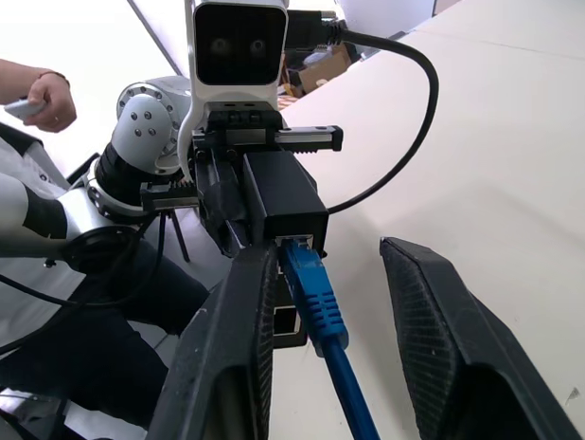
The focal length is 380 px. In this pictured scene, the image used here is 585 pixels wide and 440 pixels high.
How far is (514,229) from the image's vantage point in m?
0.236

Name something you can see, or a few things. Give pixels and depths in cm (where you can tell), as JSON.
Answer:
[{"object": "blue Ethernet cable", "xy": [315, 297]}, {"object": "box", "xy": [282, 192], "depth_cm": 12.4}]

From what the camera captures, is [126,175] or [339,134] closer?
[339,134]

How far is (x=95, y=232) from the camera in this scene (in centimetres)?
31.4

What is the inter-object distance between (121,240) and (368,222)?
21.5 centimetres

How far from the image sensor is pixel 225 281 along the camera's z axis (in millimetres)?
74

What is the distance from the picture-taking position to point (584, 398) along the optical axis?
0.158 m

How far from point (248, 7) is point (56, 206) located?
0.252m

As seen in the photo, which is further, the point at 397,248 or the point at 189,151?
the point at 189,151

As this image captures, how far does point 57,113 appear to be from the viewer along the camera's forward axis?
0.676 meters

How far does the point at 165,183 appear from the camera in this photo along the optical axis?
1.009 feet

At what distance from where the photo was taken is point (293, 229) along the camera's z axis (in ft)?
0.383

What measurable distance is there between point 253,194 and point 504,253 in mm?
177

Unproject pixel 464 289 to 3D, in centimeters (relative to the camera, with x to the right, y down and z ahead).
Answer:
(3.2, 1.3, 7.0)

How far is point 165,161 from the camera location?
0.285 m

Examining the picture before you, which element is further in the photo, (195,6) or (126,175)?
(126,175)

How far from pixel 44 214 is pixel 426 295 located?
31.8 cm

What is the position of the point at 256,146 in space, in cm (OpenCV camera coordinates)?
(-1.7, -3.4, 17.1)
